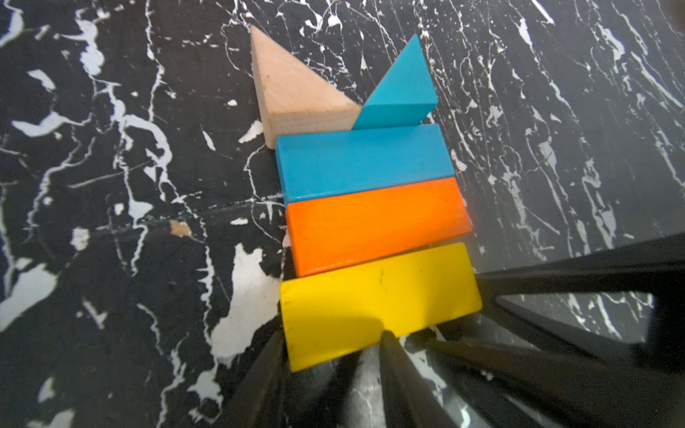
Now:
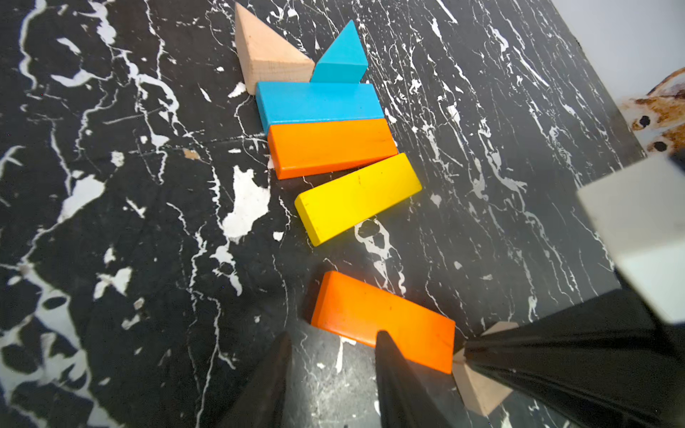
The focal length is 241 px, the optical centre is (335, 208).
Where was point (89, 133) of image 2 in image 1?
[48, 202]
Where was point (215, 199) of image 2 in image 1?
[205, 297]
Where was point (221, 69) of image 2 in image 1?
[233, 102]
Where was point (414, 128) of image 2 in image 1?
[492, 178]
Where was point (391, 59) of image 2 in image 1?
[462, 79]
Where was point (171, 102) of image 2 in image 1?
[162, 152]
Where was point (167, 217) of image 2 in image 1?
[135, 327]
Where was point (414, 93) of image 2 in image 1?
[493, 127]
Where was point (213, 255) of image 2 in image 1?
[193, 386]
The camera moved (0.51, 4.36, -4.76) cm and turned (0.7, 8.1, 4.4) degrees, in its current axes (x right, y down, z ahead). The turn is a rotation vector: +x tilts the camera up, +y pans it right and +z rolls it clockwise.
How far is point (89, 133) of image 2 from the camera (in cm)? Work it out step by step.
Match in image 1: (48, 202)
Lens distortion: small
Corrected for the turn = (48, 202) rotated by (-0.7, -8.1, -4.4) degrees = (-51, 232)
Parallax in x = -51 - 89 = -140 px
Pixels from centre = -51 - 335 = -386 px
Depth = (focal length × move right - pixels from centre × move ahead) / parallax = (241 × 0.51 - (-386) × (-4.76)) / (-140) = (122.91 - 1837.36) / (-140) = -1714.45 / (-140) = 12.2 cm
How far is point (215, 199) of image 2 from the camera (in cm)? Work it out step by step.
Match in image 1: (205, 297)
Lens distortion: small
Corrected for the turn = (205, 297) rotated by (-0.7, -8.1, -4.4) degrees = (165, 321)
Parallax in y = 321 - 199 = 122 px
Pixels from centre = 321 - 208 = 113 px
Depth = (focal length × move down - pixels from centre × move ahead) / parallax = (241 × 4.36 - 113 × (-4.76)) / 122 = (1050.76 - (-537.88)) / 122 = 1588.64 / 122 = 13.0 cm
